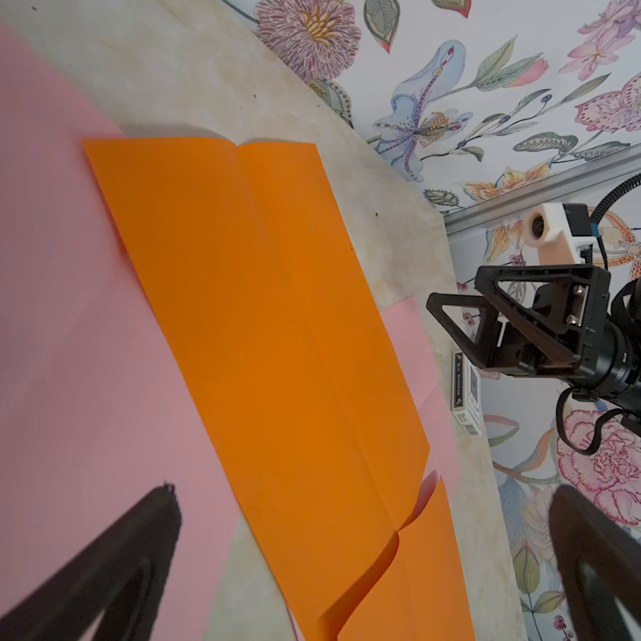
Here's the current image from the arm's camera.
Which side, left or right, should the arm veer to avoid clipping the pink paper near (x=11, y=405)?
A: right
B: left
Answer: A: right
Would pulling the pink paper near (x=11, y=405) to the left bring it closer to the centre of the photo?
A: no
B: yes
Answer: A: no
